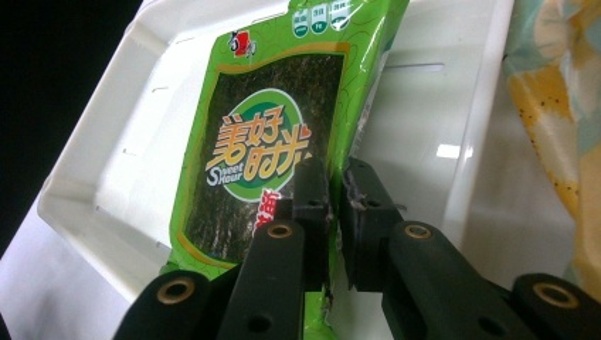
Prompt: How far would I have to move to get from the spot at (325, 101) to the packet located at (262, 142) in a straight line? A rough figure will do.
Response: ~34 millimeters

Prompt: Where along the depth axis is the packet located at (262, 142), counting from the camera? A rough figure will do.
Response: Looks like 127 millimeters.

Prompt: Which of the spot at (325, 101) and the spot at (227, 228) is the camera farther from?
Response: Probably the spot at (227, 228).

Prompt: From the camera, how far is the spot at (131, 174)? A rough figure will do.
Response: Close to 260 millimeters.

